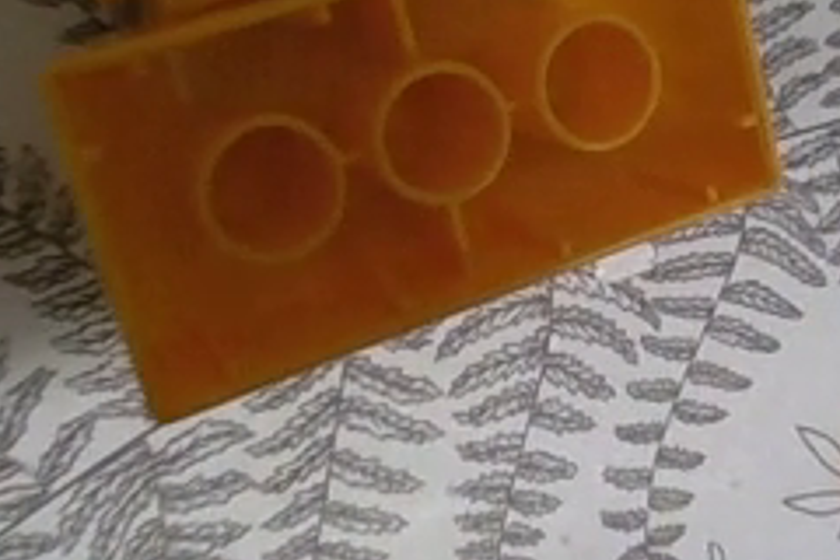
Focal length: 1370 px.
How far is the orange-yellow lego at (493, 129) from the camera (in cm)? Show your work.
Physical size ≈ 6.3 cm
Endpoints: (93, 243), (753, 56)
Size in the image = √((753 − 93)² + (243 − 56)²) = 686 px
Depth = focal length × physical size ÷ size in the image = 1370 × 6.3 ÷ 686 = 12.6 cm
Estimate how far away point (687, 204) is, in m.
0.13
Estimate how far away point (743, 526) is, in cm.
16.6
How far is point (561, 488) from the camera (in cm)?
15.6
